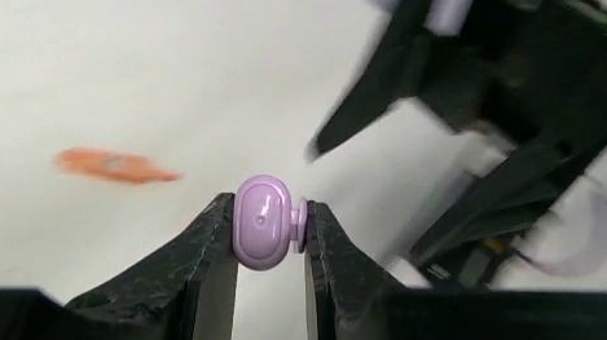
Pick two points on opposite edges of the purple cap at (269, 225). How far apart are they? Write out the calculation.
Physical size: about 2.4 cm
Opposite edges: (268, 268), (271, 177)
Apparent size = sqrt((271 - 268)^2 + (268 - 177)^2) = 91 px
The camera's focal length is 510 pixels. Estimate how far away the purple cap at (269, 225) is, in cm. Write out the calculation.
Distance from the camera = focal length * physical size / apparent size = 510 * 2.4 / 91 = 13.5 cm
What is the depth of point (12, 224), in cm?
45.0
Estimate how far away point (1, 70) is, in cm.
51.9
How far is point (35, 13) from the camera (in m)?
0.569
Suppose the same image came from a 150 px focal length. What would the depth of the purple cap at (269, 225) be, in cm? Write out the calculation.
Distance from the camera = focal length * physical size / apparent size = 150 * 2.4 / 91 = 4.0 cm
